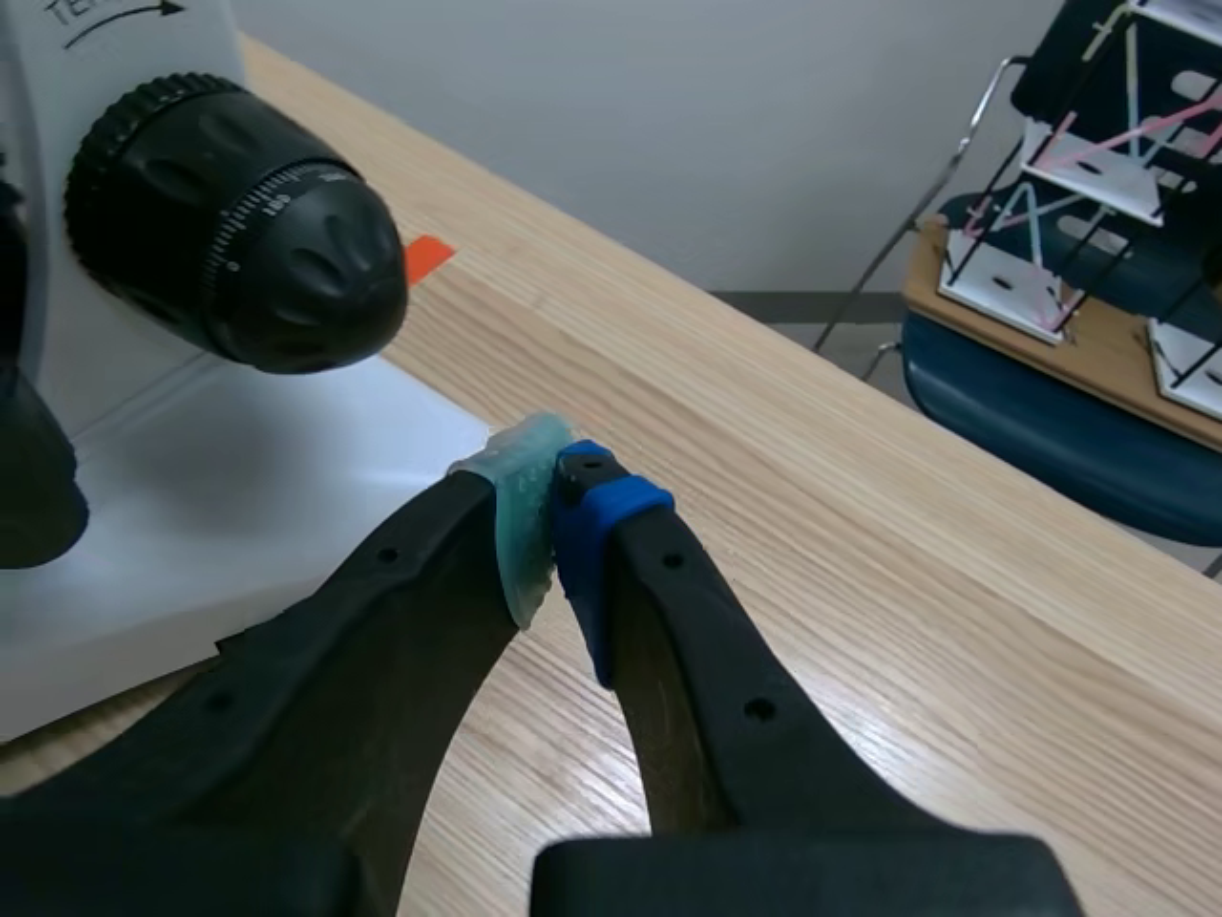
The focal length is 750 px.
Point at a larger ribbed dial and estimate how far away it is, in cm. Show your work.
Location: (153, 182)
Opposite edges: (176, 333), (307, 131)
Apparent size = √((307 − 176)² + (333 − 131)²) = 241 px
True size ≈ 5.1 cm
Depth = focal length × true size / apparent size = 750 × 5.1 / 241 = 15.9 cm
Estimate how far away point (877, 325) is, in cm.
145.8
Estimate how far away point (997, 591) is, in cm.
30.8
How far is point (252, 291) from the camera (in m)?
0.15
